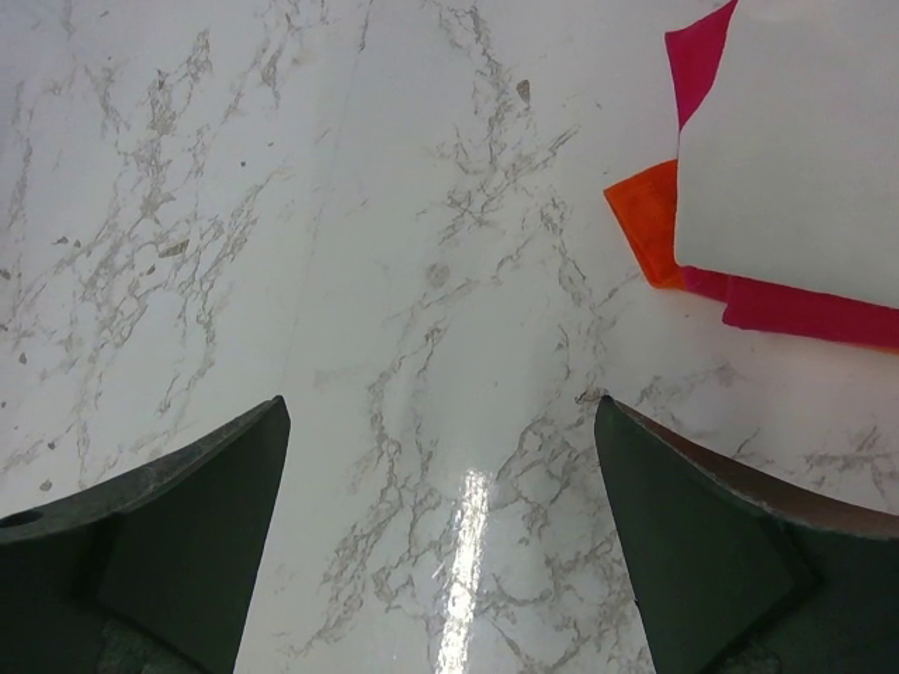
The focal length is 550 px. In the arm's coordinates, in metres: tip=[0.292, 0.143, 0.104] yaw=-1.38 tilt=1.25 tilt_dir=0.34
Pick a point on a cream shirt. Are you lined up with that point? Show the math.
Cream shirt: at (801, 141)
Going straight down, the gripper lands at: (528, 457)
Offset right in the image ≈ 0.098 m
Offset up in the image ≈ 0.060 m
Image right, in the arm's axes = (cos(yaw), sin(yaw)) = (cos(-1.38), sin(-1.38)) = (0.190, -0.982)
Image up, in the arm's axes = (-sin(yaw), cos(yaw)) = (0.982, 0.190)
Move = offset right × image right + offset up × image up = 0.098 × (0.190, -0.982) + 0.060 × (0.982, 0.190) = (0.078, -0.085) m
Goal = tip + move = (0.292, 0.143) + (0.078, -0.085) = (0.370, 0.058) m
Distance to move = √(0.078² + (-0.085)²) = 0.115 m
Lined up (within 0.02 m)? 0.115 ≥ 0.02, so no
